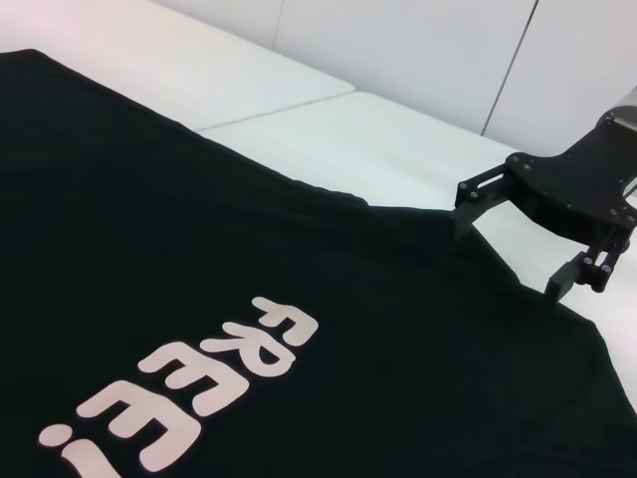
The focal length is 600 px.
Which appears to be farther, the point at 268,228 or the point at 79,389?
the point at 268,228

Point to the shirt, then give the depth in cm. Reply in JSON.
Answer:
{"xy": [200, 199], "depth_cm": 47.0}

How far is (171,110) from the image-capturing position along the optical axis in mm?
630

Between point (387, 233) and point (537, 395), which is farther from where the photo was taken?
point (387, 233)

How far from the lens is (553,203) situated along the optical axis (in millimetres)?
383

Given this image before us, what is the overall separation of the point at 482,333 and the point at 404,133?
416mm

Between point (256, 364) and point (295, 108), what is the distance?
47.9cm

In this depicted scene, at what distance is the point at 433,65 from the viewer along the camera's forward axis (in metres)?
0.860

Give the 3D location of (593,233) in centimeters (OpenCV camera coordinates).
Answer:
(17.4, -0.5, 37.8)

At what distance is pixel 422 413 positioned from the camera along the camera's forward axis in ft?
1.064

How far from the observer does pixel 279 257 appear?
0.426 meters

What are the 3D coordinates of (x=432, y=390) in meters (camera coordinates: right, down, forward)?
(0.068, 0.084, 0.343)

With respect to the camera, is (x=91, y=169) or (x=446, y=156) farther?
(x=446, y=156)

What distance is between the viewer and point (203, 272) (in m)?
0.390

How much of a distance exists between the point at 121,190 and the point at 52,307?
0.145 metres

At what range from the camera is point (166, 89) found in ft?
2.237

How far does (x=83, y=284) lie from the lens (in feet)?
1.153

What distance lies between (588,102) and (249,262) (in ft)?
1.908
